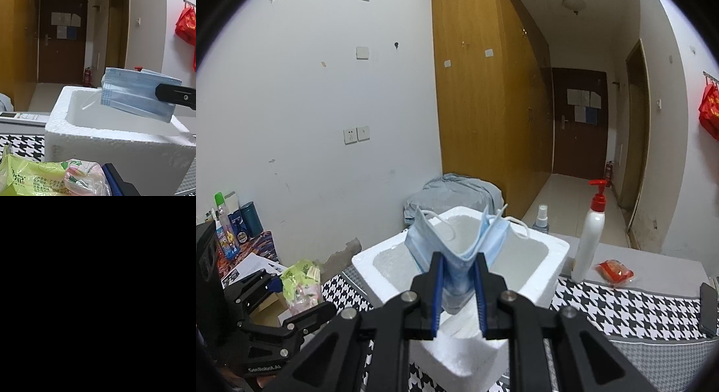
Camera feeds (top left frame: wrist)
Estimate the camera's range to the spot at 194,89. 149 mm.
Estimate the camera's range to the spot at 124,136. 162 mm.
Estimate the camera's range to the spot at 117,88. 197 mm.
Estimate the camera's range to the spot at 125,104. 197 mm.
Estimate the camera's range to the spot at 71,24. 3642 mm.
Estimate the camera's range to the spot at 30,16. 2153 mm.
